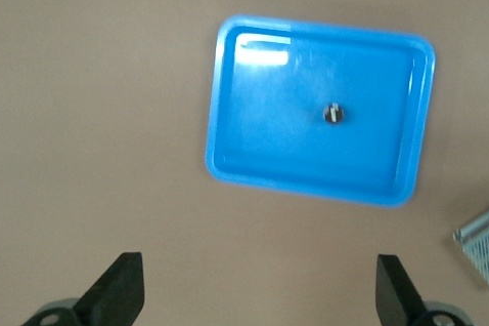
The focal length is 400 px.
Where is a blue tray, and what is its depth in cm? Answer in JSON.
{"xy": [284, 73], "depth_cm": 63.9}
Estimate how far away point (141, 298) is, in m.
0.150
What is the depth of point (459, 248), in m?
0.646
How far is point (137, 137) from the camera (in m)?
0.675
